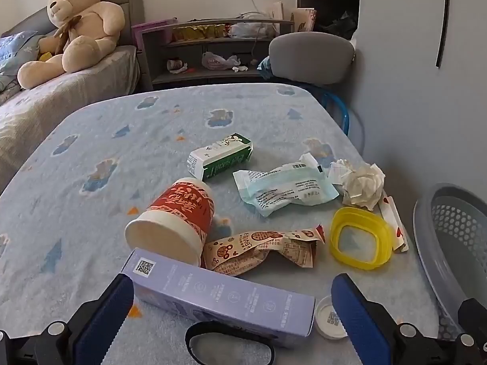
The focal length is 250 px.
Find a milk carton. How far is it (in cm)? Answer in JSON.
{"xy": [219, 158], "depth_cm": 30.4}
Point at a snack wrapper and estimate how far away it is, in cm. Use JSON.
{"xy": [263, 251], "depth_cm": 21.3}
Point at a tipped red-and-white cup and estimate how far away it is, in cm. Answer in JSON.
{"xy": [171, 217], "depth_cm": 19.0}
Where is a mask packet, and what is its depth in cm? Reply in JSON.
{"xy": [287, 190], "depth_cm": 26.4}
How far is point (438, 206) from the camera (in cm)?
28.2
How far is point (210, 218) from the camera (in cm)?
23.2
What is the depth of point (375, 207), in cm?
27.6
